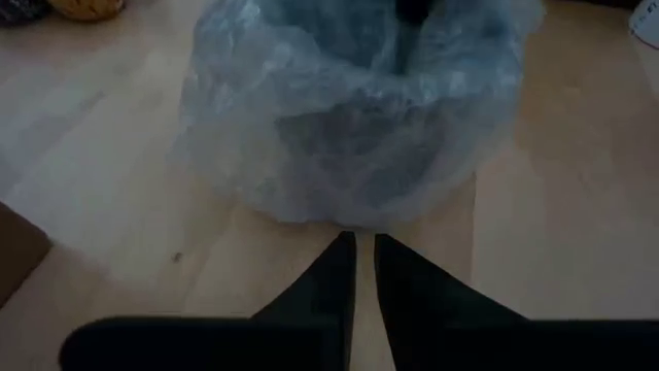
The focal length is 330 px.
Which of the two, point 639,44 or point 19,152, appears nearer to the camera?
point 19,152

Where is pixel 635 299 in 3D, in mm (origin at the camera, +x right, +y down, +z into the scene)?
(149, 54, 162)

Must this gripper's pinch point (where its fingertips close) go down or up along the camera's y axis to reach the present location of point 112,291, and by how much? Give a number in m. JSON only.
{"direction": "down", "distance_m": 0.030}

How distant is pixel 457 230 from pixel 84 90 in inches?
10.69

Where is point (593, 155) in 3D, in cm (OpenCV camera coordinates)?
(17.1, -2.2, 21.6)

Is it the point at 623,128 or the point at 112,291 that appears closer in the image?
the point at 112,291

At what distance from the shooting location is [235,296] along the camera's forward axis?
0.519 ft

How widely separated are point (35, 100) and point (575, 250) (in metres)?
0.356

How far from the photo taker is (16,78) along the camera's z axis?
0.244 m

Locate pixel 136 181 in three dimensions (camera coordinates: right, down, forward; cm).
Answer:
(-11.5, -0.4, 19.4)

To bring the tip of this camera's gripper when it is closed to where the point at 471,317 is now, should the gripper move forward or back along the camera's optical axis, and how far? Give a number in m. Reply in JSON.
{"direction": "back", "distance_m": 0.053}

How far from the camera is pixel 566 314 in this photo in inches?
6.18

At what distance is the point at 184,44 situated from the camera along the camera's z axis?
0.902 feet

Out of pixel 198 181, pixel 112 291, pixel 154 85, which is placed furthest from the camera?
pixel 154 85

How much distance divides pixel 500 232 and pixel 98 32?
0.347 metres

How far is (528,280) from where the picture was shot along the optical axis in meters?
0.166

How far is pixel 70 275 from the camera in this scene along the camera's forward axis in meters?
0.162

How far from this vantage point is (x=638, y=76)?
0.872 ft

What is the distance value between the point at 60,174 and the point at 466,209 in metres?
0.239

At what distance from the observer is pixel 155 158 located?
20.5 cm

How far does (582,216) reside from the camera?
18.9 centimetres

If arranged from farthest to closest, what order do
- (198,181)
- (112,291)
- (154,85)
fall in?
(154,85) → (198,181) → (112,291)

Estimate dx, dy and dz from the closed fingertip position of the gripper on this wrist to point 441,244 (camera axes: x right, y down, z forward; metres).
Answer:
(0.048, 0.011, 0.067)

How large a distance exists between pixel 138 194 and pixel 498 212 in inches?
8.11

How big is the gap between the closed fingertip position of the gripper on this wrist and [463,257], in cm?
8.8

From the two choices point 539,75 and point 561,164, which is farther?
point 539,75

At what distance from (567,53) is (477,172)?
0.568 feet
